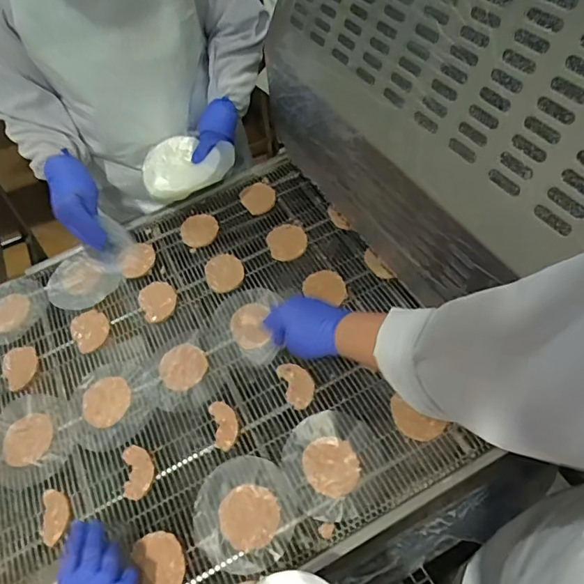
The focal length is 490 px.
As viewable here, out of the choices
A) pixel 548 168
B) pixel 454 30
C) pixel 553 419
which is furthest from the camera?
pixel 454 30

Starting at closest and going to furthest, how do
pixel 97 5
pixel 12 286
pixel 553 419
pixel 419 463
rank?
pixel 553 419, pixel 419 463, pixel 97 5, pixel 12 286

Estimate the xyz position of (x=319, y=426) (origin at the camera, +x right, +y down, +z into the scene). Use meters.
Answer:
(0.034, 0.168, 0.608)

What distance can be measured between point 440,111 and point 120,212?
73.1 centimetres

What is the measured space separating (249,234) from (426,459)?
0.445 m

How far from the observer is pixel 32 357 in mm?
733

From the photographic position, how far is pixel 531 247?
441 mm

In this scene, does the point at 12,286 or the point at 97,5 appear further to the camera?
the point at 12,286

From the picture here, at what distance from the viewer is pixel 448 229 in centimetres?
52.4

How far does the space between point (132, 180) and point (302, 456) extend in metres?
0.658

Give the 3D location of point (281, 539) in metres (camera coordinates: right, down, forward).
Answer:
(-0.012, 0.279, 0.550)

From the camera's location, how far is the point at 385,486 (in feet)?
1.875

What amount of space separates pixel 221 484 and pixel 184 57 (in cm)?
67.4

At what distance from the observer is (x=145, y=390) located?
0.683 m

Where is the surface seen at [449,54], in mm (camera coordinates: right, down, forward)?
(159, -240, 494)

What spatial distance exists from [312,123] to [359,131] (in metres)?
0.129

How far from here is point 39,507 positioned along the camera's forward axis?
607 mm

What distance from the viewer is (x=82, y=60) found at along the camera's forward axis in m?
0.754

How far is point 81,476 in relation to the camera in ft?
2.041

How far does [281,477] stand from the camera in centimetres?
58.8

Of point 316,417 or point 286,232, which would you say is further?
point 286,232

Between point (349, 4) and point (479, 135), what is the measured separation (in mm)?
268

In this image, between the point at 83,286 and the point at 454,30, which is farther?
the point at 83,286
